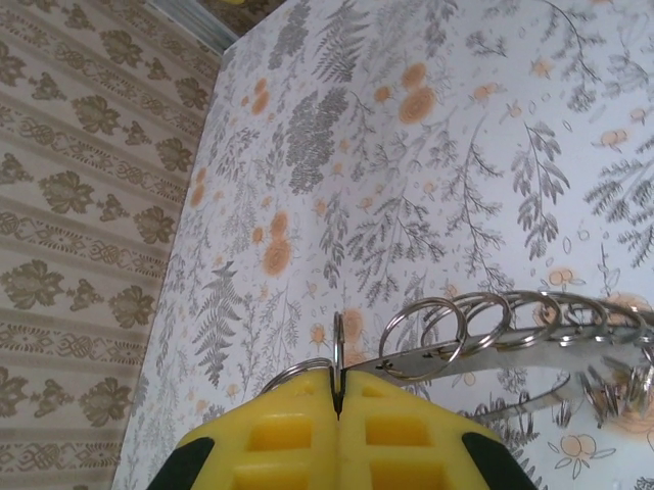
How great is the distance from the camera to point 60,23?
0.61m

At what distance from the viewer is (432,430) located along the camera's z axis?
65 millimetres

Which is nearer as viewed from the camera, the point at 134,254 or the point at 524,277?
the point at 524,277

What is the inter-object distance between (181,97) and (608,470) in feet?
2.64

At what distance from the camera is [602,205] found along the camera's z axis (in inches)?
9.87

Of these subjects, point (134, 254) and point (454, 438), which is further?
point (134, 254)

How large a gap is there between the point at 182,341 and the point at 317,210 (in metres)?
0.27

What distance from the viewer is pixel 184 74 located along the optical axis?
30.27 inches

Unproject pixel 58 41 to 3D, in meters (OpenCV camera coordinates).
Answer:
(-0.419, -0.316, 0.608)

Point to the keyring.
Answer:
(480, 325)

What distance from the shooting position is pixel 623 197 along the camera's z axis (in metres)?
0.24

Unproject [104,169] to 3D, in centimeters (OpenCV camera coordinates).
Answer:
(-36.0, -12.1, 63.0)

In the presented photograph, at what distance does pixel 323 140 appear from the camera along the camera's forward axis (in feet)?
1.55

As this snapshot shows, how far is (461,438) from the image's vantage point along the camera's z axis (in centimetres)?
6.2

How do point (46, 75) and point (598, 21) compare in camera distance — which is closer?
point (598, 21)

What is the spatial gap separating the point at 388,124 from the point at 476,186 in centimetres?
13.2

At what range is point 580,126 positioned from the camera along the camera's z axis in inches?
10.87

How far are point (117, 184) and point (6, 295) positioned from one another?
0.22 m
